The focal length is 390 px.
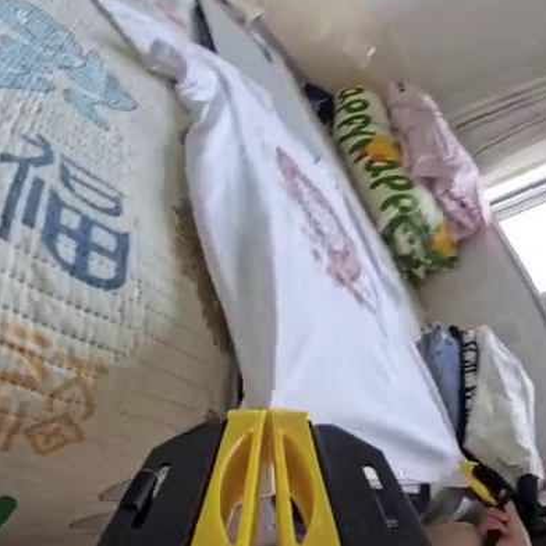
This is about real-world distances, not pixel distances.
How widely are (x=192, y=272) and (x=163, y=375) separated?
0.109m

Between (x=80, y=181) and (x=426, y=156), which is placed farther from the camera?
(x=426, y=156)

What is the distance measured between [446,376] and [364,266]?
0.559 meters

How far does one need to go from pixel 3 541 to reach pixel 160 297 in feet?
0.871

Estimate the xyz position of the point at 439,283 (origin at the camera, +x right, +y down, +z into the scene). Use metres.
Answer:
(1.151, 0.025, 2.631)

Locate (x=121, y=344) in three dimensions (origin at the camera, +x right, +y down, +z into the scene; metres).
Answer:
(-0.099, 0.043, 0.242)

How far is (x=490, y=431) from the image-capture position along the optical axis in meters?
1.030

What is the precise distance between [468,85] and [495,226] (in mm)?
1568

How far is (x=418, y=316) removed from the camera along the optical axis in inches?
85.07

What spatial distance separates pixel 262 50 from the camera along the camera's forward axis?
2018 mm

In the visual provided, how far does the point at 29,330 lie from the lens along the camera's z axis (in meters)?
0.194

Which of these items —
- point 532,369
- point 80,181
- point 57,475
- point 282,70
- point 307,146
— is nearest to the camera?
point 57,475

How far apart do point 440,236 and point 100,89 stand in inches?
92.08

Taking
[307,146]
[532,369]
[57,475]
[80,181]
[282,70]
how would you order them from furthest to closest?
[282,70], [532,369], [307,146], [80,181], [57,475]

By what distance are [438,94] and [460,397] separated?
3.092 metres

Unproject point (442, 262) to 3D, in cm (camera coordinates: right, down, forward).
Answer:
(113.5, -11.8, 256.5)

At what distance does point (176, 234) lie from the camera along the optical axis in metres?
0.367

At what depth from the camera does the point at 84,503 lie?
26.7 centimetres

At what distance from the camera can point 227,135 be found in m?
0.619

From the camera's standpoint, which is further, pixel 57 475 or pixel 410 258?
pixel 410 258

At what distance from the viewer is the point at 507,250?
2.454m

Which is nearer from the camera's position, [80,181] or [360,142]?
[80,181]

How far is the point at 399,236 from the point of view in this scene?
2301 mm
